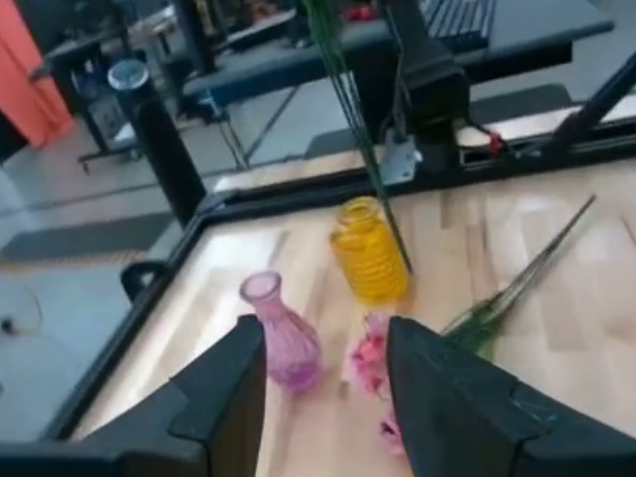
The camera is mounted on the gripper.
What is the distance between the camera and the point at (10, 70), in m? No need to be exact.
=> 4.84
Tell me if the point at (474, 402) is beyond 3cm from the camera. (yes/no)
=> yes
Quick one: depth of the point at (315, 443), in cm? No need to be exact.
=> 41
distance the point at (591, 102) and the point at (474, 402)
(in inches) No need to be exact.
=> 25
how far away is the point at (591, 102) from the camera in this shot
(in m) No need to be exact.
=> 0.60
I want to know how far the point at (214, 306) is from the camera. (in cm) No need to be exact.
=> 61
